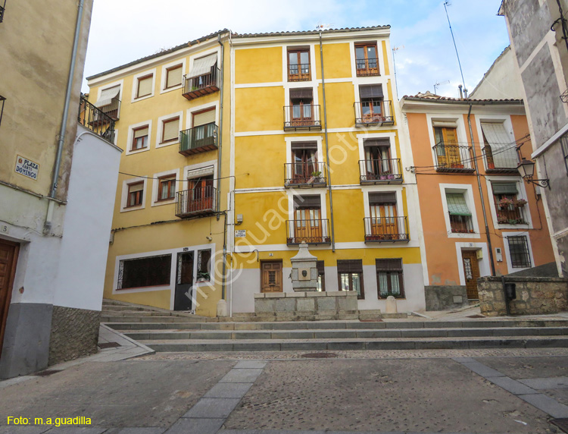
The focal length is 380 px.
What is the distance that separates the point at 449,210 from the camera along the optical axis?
17.8 m

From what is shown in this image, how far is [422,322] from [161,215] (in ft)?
45.8

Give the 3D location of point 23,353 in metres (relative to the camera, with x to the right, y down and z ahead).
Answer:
(-4.07, 2.13, 5.92)

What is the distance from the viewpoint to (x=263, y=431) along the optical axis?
3508mm

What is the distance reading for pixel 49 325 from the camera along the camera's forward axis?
6387 millimetres

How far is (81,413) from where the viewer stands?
13.6ft

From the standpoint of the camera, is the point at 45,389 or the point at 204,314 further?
the point at 204,314

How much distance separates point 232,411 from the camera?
4.00m

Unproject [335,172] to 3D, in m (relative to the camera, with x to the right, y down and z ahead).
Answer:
(2.51, -2.14, 18.36)

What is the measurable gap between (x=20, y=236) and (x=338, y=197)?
45.2 ft

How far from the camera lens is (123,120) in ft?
70.9

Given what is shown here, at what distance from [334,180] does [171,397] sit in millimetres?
14788

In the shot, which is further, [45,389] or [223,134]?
[223,134]

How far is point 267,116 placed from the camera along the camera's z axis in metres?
19.3

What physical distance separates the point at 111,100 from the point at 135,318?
1511 cm

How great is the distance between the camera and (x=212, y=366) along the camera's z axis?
580cm

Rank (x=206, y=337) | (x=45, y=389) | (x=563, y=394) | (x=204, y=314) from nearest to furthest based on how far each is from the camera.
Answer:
1. (x=563, y=394)
2. (x=45, y=389)
3. (x=206, y=337)
4. (x=204, y=314)

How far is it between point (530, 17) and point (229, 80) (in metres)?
13.2

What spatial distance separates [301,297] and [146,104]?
15118mm

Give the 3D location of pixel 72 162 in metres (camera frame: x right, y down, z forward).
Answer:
(-4.08, -1.04, 7.32)

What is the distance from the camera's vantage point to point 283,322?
1059cm

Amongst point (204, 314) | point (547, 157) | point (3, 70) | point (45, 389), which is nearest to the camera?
point (45, 389)
